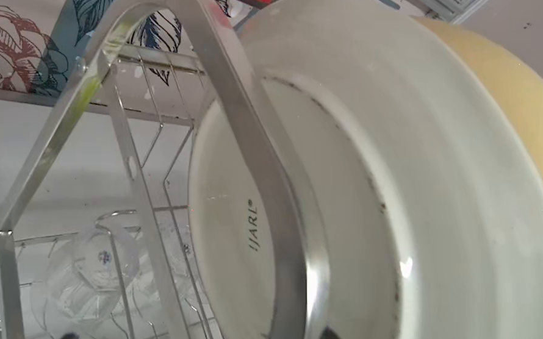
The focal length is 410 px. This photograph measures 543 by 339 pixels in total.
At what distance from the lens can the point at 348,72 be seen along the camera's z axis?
0.15 m

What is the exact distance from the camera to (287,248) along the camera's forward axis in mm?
122

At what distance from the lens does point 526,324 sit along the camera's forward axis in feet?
0.42

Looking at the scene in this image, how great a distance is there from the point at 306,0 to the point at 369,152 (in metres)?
0.07

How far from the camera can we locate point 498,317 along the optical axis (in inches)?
5.20

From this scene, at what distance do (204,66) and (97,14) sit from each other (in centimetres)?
47.5

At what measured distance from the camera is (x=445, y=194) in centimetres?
13.4

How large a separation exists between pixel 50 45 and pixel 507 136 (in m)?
0.57

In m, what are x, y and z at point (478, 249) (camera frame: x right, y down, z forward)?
(0.056, 0.020, 0.132)

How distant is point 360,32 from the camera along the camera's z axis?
14.7cm

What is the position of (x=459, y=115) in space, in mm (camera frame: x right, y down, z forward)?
(53, -16, 130)

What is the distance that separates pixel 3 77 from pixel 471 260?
61.1 centimetres

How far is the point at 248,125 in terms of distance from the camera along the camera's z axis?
0.425ft

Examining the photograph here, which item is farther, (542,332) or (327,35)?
(327,35)

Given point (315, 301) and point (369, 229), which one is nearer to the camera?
point (315, 301)

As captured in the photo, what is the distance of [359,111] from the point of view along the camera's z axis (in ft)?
0.48

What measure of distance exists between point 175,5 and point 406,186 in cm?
10.2

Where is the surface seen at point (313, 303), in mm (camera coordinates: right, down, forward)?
(10, 33, 120)

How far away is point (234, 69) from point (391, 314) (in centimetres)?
8.8

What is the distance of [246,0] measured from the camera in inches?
15.94
